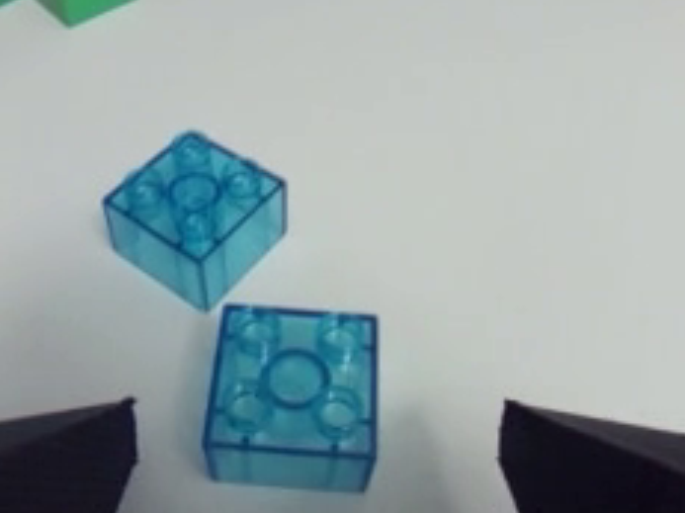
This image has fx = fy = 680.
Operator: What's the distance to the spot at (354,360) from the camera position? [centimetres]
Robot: 12.9
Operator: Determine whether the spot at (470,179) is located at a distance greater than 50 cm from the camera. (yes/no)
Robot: No
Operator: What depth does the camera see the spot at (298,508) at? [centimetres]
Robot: 12.8
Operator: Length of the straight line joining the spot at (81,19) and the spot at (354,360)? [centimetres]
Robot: 17.7
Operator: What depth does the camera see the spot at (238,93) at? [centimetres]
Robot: 20.7
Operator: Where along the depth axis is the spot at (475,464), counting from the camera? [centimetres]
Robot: 13.6
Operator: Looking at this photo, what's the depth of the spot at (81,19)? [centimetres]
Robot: 22.8
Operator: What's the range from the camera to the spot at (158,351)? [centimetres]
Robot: 14.7
